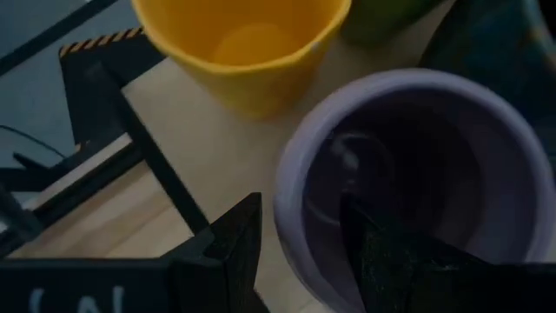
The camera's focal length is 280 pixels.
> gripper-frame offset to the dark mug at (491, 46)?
right by 69 millimetres / up by 59 millimetres / forward by 16 millimetres
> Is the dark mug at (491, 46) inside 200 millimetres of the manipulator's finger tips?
yes
